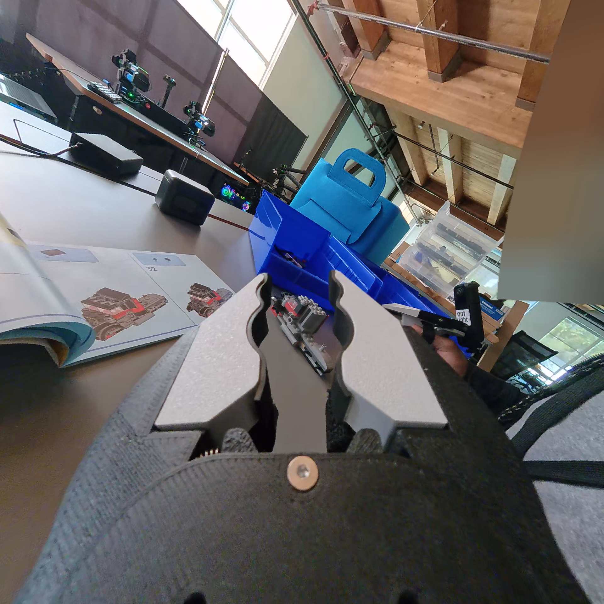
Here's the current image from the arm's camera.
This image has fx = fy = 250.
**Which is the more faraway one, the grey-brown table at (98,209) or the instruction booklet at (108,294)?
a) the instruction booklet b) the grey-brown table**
b

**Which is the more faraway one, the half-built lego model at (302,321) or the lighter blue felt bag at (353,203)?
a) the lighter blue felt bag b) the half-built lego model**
a

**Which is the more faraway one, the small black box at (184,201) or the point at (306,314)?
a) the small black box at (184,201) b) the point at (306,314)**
a

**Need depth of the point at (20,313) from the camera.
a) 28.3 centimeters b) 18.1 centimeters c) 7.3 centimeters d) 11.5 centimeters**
d

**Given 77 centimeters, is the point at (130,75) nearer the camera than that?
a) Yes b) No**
b

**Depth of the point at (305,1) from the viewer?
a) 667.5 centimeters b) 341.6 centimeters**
b

